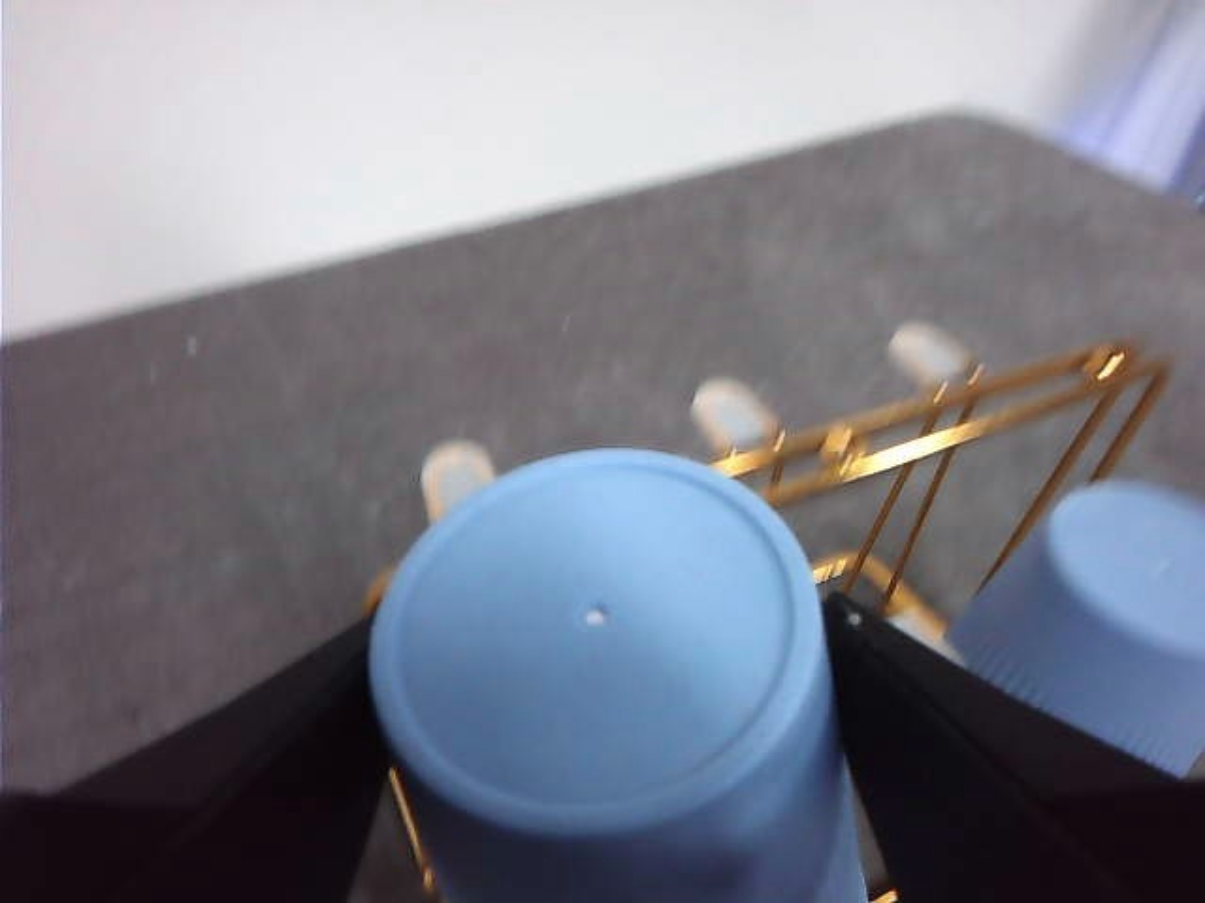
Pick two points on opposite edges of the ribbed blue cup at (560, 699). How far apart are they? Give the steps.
Physical span ≈ 5.0 cm
Opposite edges: (383, 725), (827, 662)
Span in the image = √((827 − 383)² + (725 − 662)²) = 448 px
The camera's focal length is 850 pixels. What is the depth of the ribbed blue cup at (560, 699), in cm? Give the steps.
Depth = focal length × physical span ÷ span in the image = 850 × 5.0 ÷ 448 = 9.5 cm
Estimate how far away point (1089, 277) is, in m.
0.608
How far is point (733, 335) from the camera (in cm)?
53.7
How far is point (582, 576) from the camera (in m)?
0.105
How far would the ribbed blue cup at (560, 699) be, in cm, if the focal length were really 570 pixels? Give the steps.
Depth = focal length × physical span ÷ span in the image = 570 × 5.0 ÷ 448 = 6.4 cm
